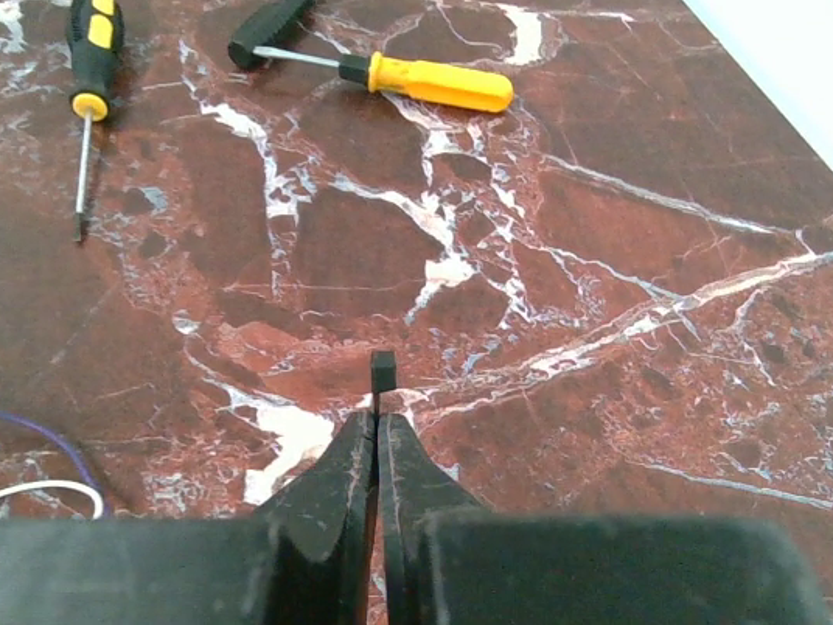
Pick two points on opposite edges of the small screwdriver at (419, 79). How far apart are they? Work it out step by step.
Actual size ≈ 13.1 cm
Edges: (255, 49), (512, 96)
Apparent size = √((512 − 255)² + (96 − 49)²) = 261 px
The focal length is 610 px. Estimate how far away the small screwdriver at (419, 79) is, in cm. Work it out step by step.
Distance = focal length × actual size ÷ apparent size = 610 × 13.1 ÷ 261 = 30.6 cm
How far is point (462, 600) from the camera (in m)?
0.033
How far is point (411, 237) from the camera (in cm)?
26.3
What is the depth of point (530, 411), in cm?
22.1
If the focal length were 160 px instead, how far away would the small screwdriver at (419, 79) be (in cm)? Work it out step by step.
Distance = focal length × actual size ÷ apparent size = 160 × 13.1 ÷ 261 = 8.0 cm
